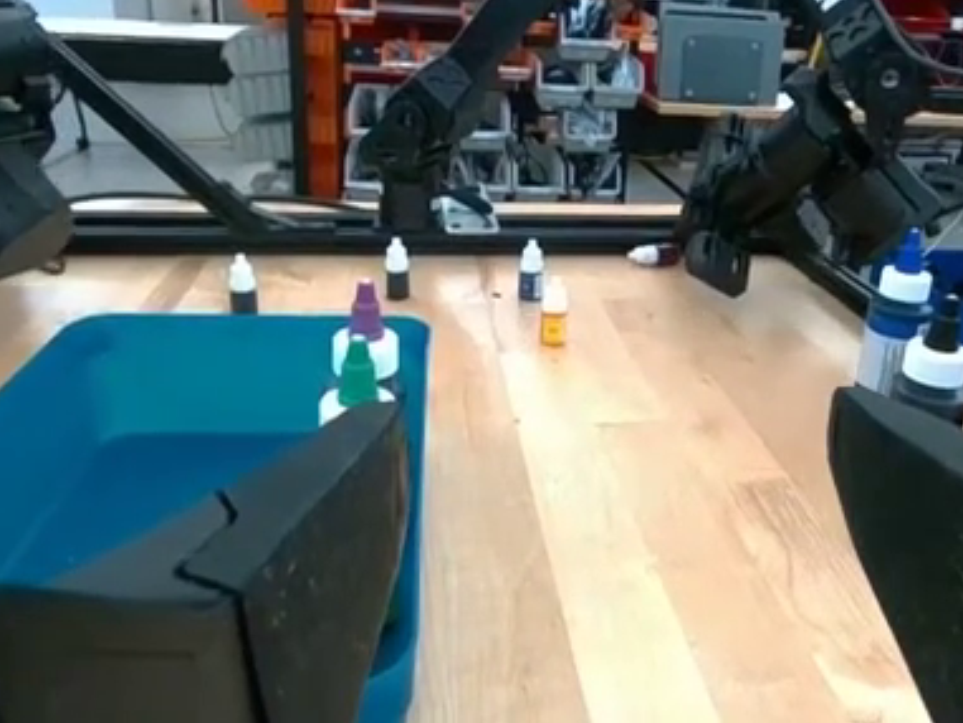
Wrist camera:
How far is the green-tipped bottle @ (357,380) displaced sideways from the gripper fingers? Roughly 78 mm left for the green-tipped bottle @ (357,380).
Ignoring left-right and up-down, how far ahead of the fingers along the gripper's pointing direction is the blue tray @ (163,400)? Something like 293 mm.
Is the small bottle @ (931,385) right of the gripper or left of it? Right for the small bottle @ (931,385).
How far is the green-tipped bottle @ (357,380) in front of your fingers, counting only the direction they point? Around 167 mm forward.
In the left-right direction, how far is the blue tray @ (163,400) from the fingers? For the blue tray @ (163,400): 217 mm left.
How far does the arm still need to advance before the fingertips are even with the small bottle @ (931,385)? That'd be 234 mm.
